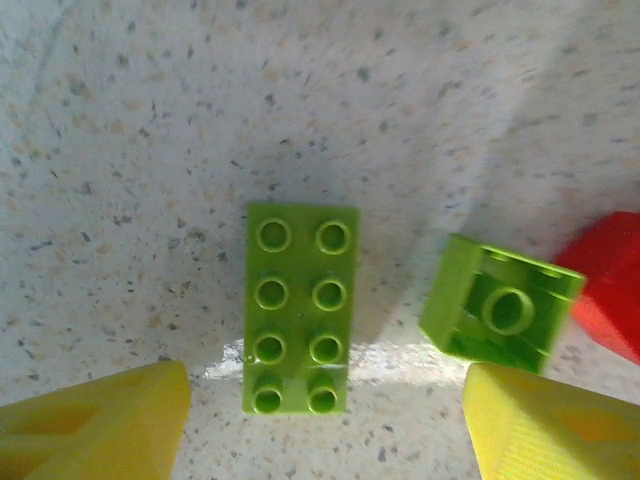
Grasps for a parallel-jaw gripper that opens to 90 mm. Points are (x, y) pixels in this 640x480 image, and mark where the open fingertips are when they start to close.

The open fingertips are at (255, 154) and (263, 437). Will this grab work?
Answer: Yes

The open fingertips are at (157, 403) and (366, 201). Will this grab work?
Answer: No

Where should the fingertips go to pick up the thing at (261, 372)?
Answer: [[208, 304], [384, 308]]

